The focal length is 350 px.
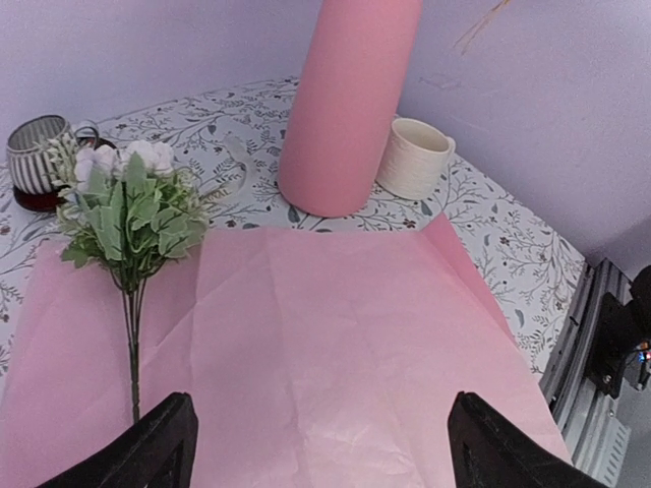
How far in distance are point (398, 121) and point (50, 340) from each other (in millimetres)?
503

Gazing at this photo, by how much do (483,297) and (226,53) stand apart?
0.586 metres

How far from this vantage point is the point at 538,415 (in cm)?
28.5

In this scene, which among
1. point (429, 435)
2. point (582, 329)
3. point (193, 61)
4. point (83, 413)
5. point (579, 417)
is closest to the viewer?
point (83, 413)

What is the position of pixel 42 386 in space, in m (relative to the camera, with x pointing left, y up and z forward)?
(0.243, -0.128, 0.214)

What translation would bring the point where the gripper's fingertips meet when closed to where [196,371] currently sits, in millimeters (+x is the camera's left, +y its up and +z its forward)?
(105, -59, 170)

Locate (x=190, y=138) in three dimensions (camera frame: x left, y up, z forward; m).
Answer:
(0.199, 0.153, 0.486)

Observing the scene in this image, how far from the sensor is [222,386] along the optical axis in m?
0.259

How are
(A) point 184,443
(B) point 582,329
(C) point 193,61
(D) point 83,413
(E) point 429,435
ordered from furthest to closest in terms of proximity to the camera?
(C) point 193,61 → (B) point 582,329 → (E) point 429,435 → (D) point 83,413 → (A) point 184,443

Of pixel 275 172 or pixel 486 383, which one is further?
pixel 275 172

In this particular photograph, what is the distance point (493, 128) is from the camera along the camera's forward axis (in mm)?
609

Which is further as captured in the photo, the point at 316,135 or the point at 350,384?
the point at 316,135

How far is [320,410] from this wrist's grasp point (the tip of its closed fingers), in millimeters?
192

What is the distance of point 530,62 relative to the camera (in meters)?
0.493

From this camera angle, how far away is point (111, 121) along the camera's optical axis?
48.3cm

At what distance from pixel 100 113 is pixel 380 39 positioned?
466mm

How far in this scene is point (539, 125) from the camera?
0.534 meters

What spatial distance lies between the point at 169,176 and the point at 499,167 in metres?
0.612

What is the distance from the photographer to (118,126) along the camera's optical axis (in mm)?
479

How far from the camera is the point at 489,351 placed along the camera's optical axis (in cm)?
33.5

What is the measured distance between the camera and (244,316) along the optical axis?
1.004 ft

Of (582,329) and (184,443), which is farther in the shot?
(582,329)

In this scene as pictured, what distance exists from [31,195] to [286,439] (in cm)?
39.9

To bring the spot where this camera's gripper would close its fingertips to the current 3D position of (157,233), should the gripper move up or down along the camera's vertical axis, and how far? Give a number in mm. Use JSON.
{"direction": "up", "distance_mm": 57}

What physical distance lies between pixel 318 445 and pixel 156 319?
0.590 feet

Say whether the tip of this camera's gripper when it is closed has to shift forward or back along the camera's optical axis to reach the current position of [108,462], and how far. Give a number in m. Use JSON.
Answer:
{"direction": "back", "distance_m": 0.040}

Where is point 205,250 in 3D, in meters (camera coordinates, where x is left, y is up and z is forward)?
(0.120, -0.011, 0.345)
